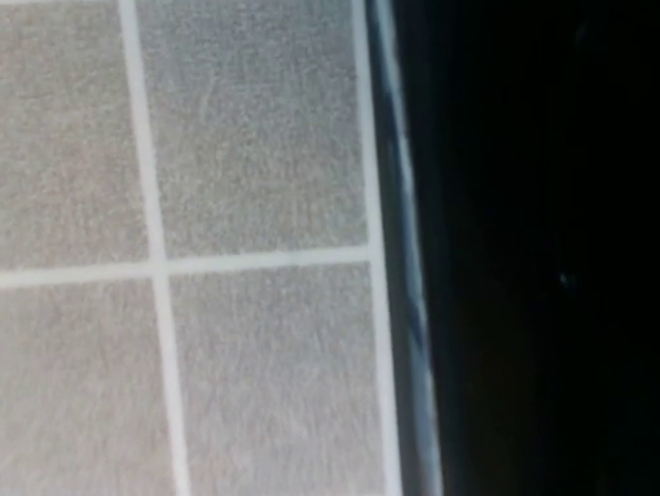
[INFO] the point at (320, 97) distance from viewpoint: 13.6 centimeters
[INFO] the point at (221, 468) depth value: 14.8 centimeters
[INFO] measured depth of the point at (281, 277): 14.2 centimeters
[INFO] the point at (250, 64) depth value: 13.5 centimeters
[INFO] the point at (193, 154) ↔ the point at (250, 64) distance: 1.9 centimeters
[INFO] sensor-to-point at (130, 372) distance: 14.5 centimeters
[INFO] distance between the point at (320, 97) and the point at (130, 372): 6.1 centimeters
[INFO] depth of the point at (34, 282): 14.2 centimeters
